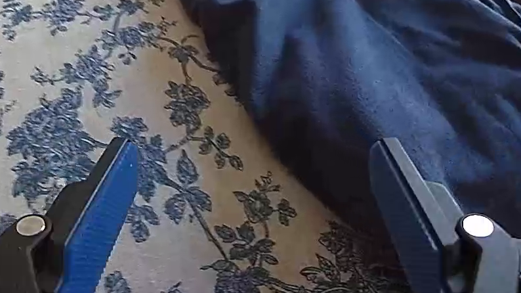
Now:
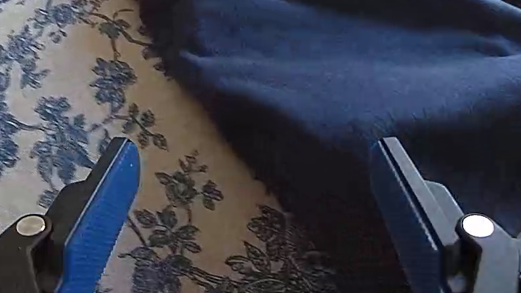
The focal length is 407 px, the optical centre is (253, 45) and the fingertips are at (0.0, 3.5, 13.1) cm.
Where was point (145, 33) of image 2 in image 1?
[213, 60]
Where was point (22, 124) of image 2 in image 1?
[98, 142]
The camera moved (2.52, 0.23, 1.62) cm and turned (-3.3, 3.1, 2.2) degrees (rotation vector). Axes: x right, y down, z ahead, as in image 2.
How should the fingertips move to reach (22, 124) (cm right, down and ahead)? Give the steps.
In image 1: (98, 142)
Lens distortion: too large to triangulate
Depth by eye ~ 16.8 cm
Right of the camera ~ -10.9 cm
Down from the camera ~ 3.7 cm
Offset = (right, down, depth) - fingertips = (-10.9, 3.7, 16.8) - (0.0, 3.5, 13.1) = (-10.9, 0.2, 3.7) cm
Between the fingers? no
